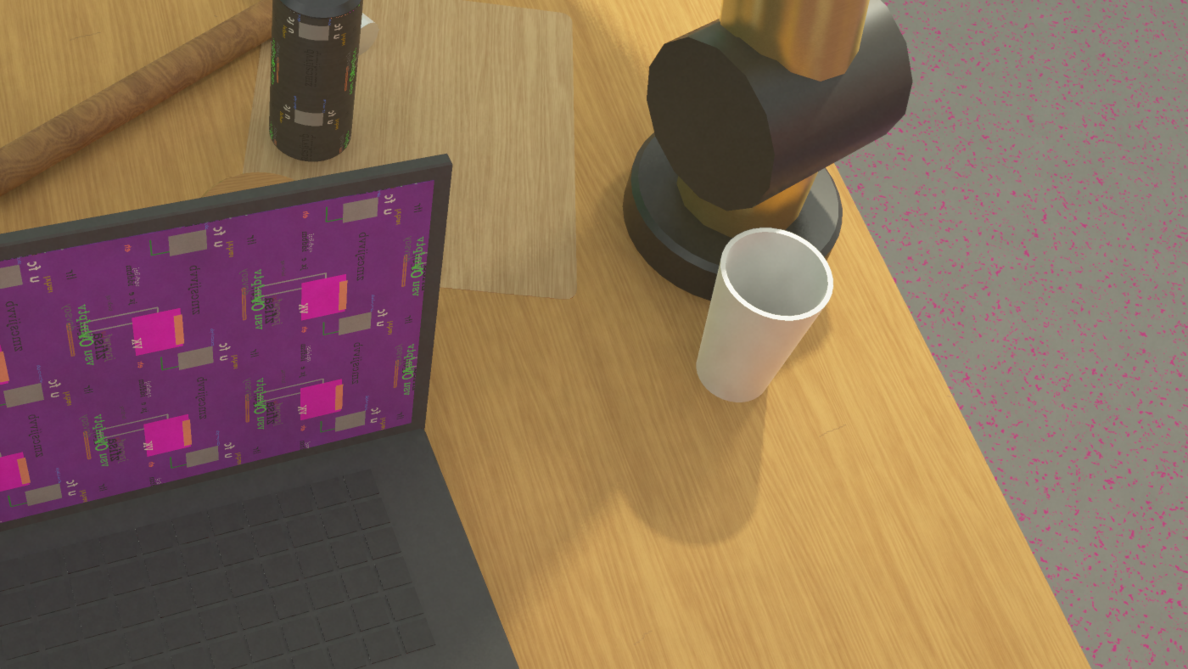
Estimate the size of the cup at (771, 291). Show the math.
True span ≈ 10.9 cm
Opposite edges: (746, 400), (786, 232)
Span in pixels = sqrt((786 - 746)^2 + (400 - 232)^2) = 173 px
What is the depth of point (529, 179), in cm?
104.6
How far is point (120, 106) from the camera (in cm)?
98.9
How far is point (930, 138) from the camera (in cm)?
219.7
